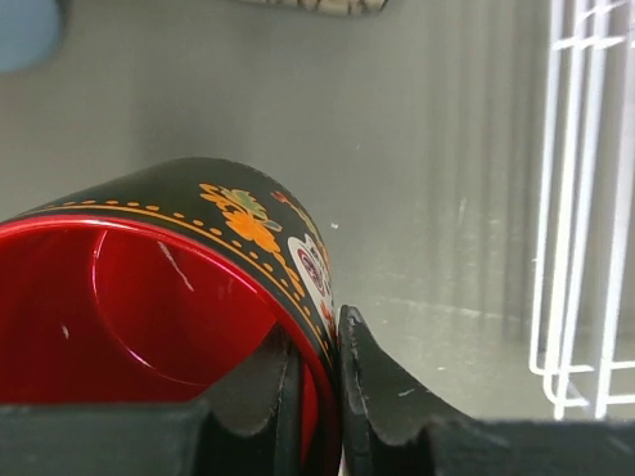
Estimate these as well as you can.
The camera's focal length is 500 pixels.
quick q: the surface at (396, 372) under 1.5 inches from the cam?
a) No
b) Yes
a
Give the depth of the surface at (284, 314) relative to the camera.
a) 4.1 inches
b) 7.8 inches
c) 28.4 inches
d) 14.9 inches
a
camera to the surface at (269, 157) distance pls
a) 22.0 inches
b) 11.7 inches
b
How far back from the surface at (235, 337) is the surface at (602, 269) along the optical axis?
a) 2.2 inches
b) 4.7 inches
b
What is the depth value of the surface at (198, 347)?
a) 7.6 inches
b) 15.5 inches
a
